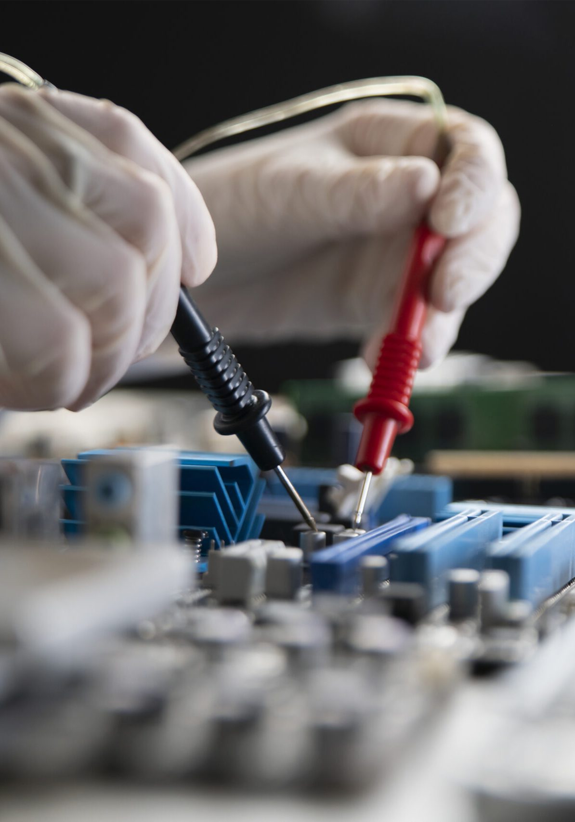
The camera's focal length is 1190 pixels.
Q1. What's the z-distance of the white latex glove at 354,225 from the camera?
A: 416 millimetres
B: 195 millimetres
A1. A

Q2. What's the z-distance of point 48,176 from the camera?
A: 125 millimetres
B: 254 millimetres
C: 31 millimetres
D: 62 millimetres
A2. B

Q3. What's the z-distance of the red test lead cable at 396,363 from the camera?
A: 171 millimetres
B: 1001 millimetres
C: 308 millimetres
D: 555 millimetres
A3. C

